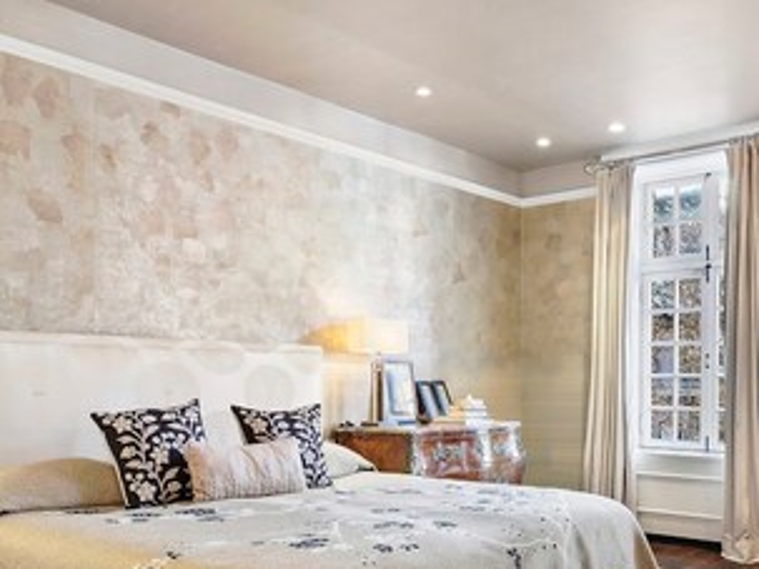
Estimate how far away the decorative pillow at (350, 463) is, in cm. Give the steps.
Endpoints: (327, 469), (377, 469)
Actual span ≈ 27.3 cm
Span in the image = 377 - 327 = 50 px
Focal length ≈ 800 px
Depth = focal length · actual span / span in the image = 800 · 27.3 / 50 = 436.8 cm
